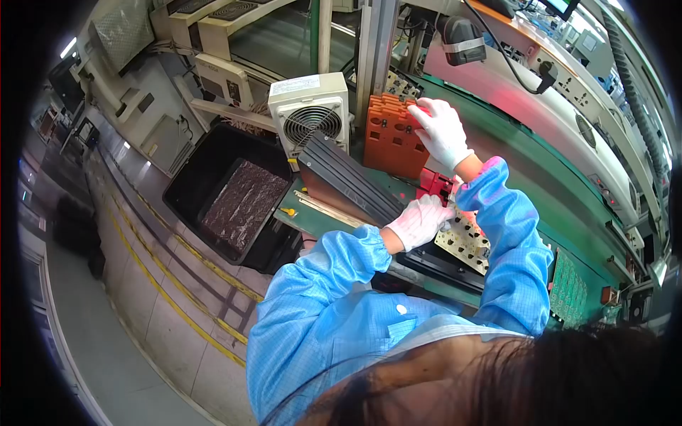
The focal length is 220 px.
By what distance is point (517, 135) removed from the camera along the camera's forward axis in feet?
2.272

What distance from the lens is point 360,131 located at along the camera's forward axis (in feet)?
1.882

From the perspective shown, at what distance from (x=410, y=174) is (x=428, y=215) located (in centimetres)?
21.3

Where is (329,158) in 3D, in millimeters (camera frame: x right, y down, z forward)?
(-45, -95, 424)

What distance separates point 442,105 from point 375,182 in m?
0.230

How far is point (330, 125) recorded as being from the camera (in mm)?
419

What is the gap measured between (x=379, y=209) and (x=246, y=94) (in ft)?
1.988

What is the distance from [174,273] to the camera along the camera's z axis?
4.000ft

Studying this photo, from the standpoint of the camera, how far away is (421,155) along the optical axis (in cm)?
49.3

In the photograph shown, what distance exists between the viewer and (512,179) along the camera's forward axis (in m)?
0.597

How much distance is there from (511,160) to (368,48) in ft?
2.143

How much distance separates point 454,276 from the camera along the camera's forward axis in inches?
17.27

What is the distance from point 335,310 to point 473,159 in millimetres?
344

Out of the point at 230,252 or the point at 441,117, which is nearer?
the point at 441,117

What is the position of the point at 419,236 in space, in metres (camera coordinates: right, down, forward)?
(0.114, 0.051, 0.359)

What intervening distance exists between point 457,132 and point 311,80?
29.5 centimetres

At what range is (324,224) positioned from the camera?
0.534 metres

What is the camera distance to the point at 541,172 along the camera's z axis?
0.629 m

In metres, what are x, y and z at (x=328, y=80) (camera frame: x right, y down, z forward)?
(-0.047, -0.245, 0.374)
